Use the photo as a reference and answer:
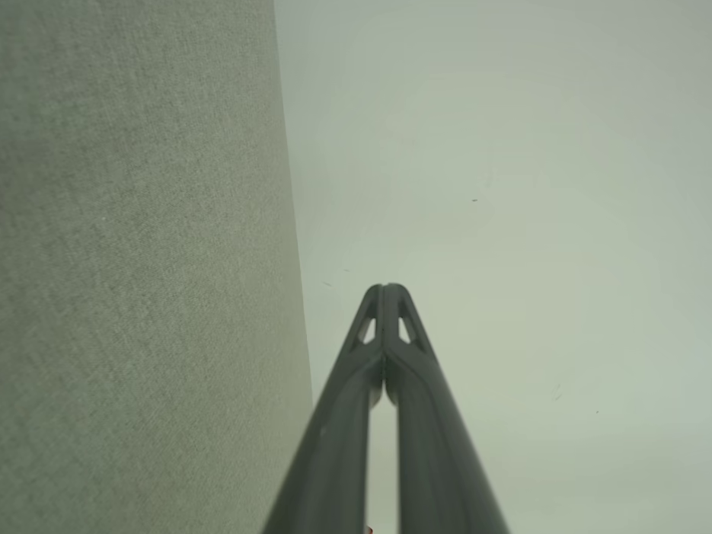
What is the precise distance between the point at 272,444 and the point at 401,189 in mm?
381

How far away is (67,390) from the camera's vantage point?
12.6 centimetres

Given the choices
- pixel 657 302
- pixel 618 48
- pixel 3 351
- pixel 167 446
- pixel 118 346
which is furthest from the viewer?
pixel 657 302

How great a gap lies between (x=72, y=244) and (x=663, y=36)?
60.8 centimetres

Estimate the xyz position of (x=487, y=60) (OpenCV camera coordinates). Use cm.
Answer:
(16.7, -26.4, 45.4)

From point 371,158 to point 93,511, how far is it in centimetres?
49.0

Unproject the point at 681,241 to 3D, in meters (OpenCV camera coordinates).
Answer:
(0.497, -0.039, 0.526)

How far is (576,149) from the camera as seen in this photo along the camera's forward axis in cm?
49.1

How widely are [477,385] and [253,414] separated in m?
0.557

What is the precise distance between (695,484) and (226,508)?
1.030 meters

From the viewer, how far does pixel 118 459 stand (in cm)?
15.3

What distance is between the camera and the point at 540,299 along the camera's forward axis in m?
0.624

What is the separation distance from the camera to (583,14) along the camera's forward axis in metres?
0.410

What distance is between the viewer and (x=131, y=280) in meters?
0.156

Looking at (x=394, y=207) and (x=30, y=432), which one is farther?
(x=394, y=207)

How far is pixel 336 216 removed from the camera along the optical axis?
0.604 m

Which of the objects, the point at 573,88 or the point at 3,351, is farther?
the point at 573,88

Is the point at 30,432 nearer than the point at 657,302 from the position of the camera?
Yes

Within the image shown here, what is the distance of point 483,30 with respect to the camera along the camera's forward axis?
437 millimetres

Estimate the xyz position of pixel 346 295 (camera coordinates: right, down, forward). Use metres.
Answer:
(-0.018, 0.053, 0.689)

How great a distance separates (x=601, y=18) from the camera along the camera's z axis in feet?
1.336

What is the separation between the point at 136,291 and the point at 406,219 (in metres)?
0.470

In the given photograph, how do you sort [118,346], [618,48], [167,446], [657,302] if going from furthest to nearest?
[657,302] > [618,48] > [167,446] > [118,346]
